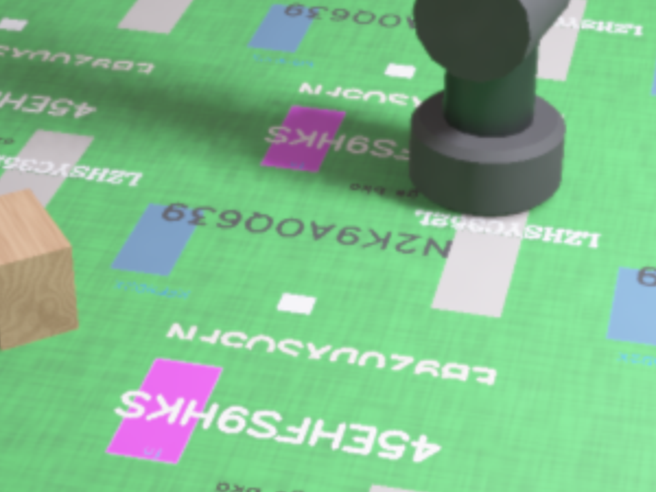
(1) Depth of point [31, 309] from the viewer? Tell me briefly.
Solution: Estimated at 71 centimetres.
(2) Who's closer to the camera, point [477, 178] or point [554, 75]? Tell me briefly.
Solution: Point [477, 178], it seems.
(3) Tell me the distance from the viewpoint to the block near [16, 267]. Tell me briefly.
Solution: About 70 centimetres.
(4) point [534, 38] vs point [112, 14], which is further away
Tell me briefly.
Solution: Point [112, 14] is more distant.
(5) Determine whether point [162, 71] is positioned at a distance of less than 130 centimetres from the camera.
Solution: yes
(6) How far off is point [508, 51] from whoever took this picture? Tell me briefly.
Solution: That's 75 centimetres.
(7) Measure the straight-line distance from point [162, 71] to the block near [16, 267]. Tell me briefly.
Solution: Roughly 24 centimetres.
